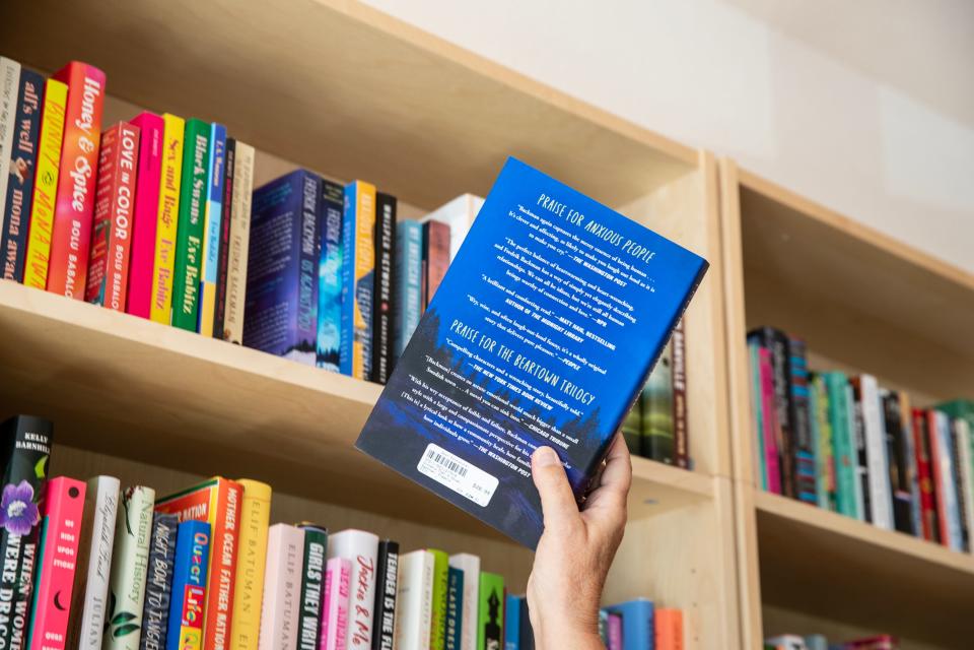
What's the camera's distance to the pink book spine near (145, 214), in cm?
176.5 cm.

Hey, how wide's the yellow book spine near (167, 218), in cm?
1.6 cm.

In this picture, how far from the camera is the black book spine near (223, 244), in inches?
72.0 in.

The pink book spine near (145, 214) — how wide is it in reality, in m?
0.023 m.

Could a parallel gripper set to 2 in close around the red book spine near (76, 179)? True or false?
True.

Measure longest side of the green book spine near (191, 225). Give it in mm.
201 mm.

